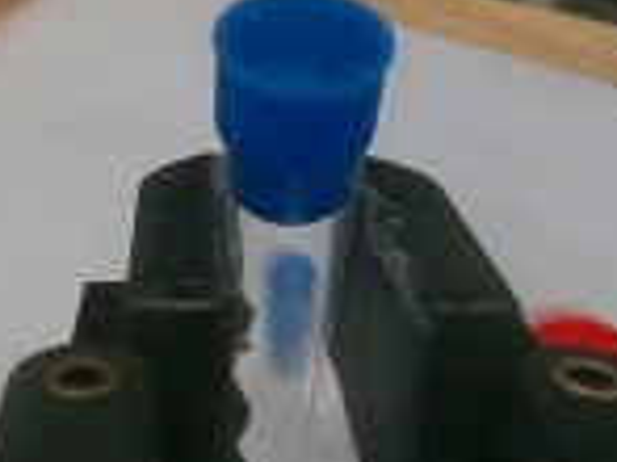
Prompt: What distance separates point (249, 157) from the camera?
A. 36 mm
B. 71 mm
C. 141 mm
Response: B

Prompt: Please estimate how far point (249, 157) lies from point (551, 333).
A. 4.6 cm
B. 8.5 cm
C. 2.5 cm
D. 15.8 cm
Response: B

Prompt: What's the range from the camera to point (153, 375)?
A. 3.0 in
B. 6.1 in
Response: A

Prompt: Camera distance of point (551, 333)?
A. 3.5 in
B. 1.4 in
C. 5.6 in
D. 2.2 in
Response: C

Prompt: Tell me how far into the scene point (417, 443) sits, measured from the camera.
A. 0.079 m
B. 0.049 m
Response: A

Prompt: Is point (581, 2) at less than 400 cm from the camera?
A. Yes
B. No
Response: A

